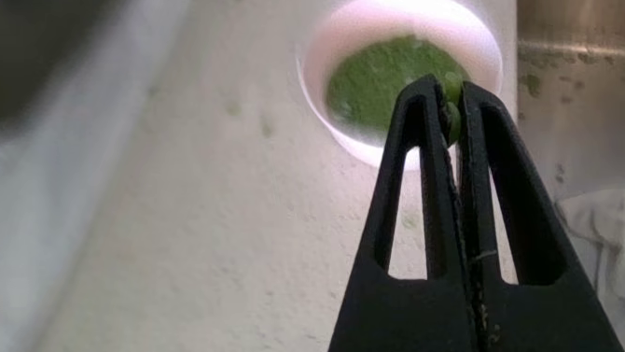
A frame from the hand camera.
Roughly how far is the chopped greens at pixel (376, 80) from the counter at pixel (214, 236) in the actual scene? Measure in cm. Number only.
14.7

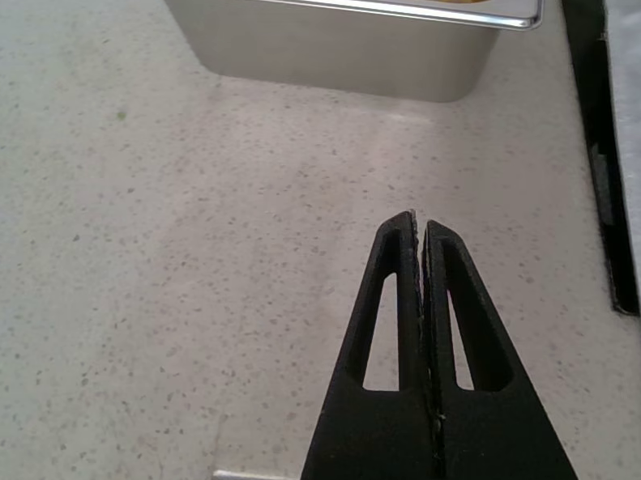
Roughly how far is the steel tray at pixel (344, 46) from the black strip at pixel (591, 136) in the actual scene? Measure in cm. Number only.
16.4

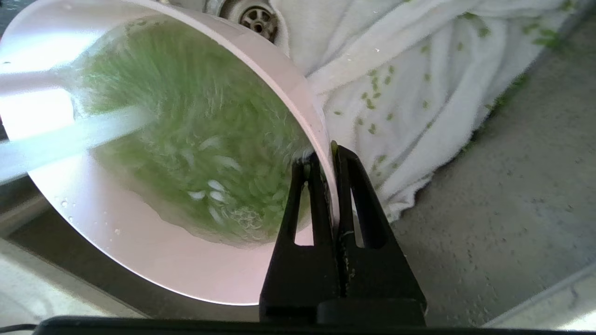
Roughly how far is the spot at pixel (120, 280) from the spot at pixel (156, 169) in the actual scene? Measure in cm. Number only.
23.1

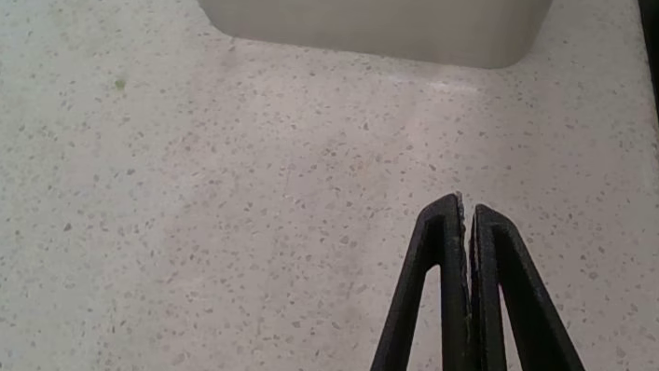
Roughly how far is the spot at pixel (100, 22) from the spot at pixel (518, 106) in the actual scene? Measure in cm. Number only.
25.4

